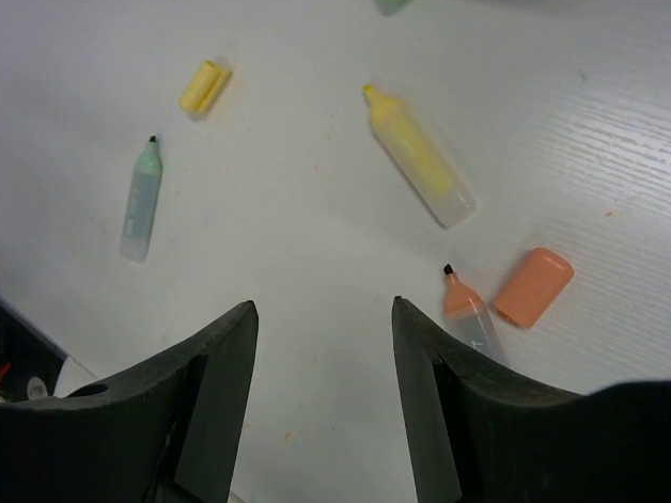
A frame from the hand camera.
viewer distance to the point at x=453, y=18	10 inches.
depth reading for the point at x=55, y=308	16 inches.
the point at x=172, y=230 → the point at x=211, y=311 length	3 inches.
the point at x=78, y=37 distance to camera	15 inches.
foreground pick, the point at x=441, y=26 vs the point at x=172, y=230	The point at x=441, y=26.
depth to the point at x=211, y=311	13 inches.
depth of the point at x=206, y=10	13 inches.
